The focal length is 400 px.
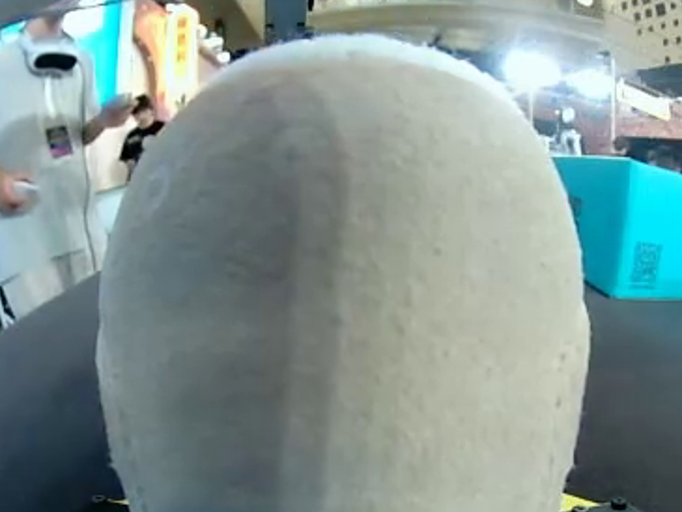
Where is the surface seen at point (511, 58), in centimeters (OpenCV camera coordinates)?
(224.6, -287.5, 464.6)

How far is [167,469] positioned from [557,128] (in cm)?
480.0

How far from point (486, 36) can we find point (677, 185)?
565.6cm

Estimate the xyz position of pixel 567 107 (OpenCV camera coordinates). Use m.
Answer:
(2.749, -2.036, 4.154)

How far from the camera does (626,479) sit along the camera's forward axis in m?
0.11

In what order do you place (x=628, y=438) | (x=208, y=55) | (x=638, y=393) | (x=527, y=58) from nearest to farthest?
1. (x=628, y=438)
2. (x=638, y=393)
3. (x=527, y=58)
4. (x=208, y=55)

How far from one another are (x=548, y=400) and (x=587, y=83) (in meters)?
5.86

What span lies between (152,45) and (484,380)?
5130 millimetres

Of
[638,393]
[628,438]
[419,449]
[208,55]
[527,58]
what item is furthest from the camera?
[208,55]

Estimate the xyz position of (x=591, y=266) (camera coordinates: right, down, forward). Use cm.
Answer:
(26.7, -0.2, 36.4)

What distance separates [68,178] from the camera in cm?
87.1

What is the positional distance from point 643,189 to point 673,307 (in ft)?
0.42

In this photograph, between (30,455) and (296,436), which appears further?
(30,455)

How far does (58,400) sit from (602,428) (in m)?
0.30

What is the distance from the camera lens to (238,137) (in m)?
0.04

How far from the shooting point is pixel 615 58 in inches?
155.22

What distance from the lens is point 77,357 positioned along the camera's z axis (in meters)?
0.24

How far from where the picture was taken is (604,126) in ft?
12.68

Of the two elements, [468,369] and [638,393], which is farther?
[638,393]

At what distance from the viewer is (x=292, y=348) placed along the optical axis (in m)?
0.04

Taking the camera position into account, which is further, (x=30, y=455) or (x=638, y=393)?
(x=638, y=393)

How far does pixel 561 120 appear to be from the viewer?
3.78 m

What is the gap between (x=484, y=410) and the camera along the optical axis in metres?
0.04
